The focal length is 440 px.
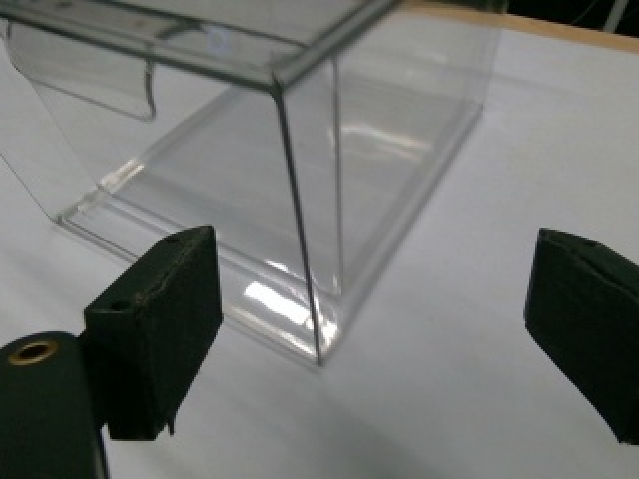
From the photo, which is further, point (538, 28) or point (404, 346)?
point (538, 28)

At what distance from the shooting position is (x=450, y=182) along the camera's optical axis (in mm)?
219

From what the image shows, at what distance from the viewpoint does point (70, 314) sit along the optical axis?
0.18 meters

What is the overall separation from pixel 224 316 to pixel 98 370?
0.11 meters

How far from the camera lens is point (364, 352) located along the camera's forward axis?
0.529ft

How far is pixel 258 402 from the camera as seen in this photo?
0.15m

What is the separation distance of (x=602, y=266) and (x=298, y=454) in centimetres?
10.7

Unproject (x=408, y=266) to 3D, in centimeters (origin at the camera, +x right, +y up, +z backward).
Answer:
(3.8, -1.2, -18.6)

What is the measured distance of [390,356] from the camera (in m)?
0.16

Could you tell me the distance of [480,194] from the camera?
0.21m

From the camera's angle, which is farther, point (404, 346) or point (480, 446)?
point (404, 346)

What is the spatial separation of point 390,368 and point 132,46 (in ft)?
0.41

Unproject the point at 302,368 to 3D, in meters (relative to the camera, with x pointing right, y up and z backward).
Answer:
(-0.006, -0.047, -0.159)

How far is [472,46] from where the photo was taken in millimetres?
188

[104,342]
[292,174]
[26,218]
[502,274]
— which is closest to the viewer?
[104,342]

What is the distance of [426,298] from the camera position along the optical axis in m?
0.17

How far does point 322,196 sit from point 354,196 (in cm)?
2.9

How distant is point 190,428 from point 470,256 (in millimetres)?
129

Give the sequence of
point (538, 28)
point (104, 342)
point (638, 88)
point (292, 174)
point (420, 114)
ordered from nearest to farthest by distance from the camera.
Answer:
point (104, 342) → point (292, 174) → point (420, 114) → point (638, 88) → point (538, 28)

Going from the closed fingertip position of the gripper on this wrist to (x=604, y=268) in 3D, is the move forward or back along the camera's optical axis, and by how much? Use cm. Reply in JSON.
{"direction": "back", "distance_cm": 3.6}

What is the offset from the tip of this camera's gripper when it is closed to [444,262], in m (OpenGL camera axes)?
(0.041, -0.004, -0.074)

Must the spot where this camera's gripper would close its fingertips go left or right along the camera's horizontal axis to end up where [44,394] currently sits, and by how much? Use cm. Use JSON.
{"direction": "left", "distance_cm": 4.8}

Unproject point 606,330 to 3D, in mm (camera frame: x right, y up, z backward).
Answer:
(50, -16, -74)

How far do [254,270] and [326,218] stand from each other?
0.09m

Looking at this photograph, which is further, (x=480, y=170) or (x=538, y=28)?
(x=538, y=28)

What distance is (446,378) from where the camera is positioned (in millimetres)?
153

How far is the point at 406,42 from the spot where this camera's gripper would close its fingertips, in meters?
0.06
